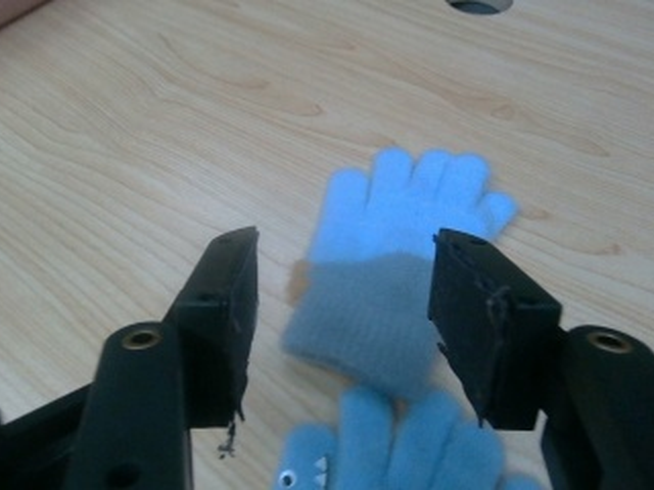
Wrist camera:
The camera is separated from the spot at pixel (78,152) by two hundred forty-three millimetres.
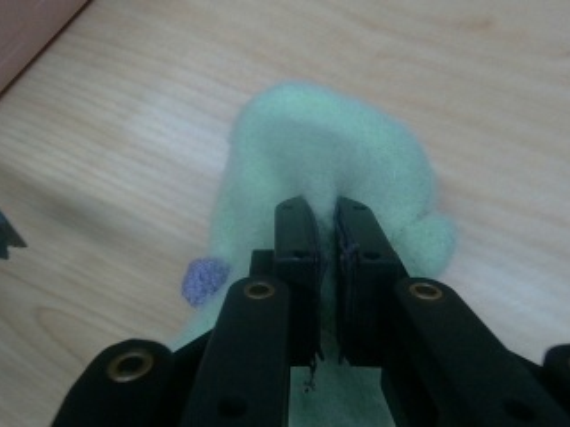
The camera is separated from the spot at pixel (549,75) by one hundred eighty-eight millimetres.
